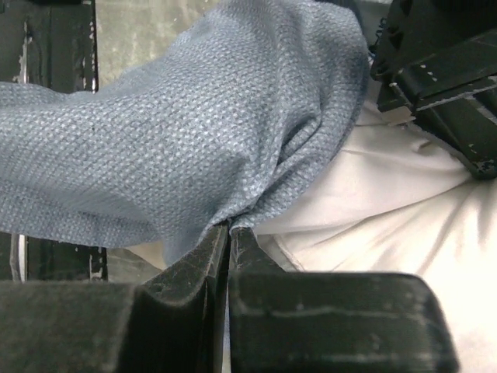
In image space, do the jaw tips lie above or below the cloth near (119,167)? below
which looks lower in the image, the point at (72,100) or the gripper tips the gripper tips
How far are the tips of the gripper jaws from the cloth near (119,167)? 2.1 inches
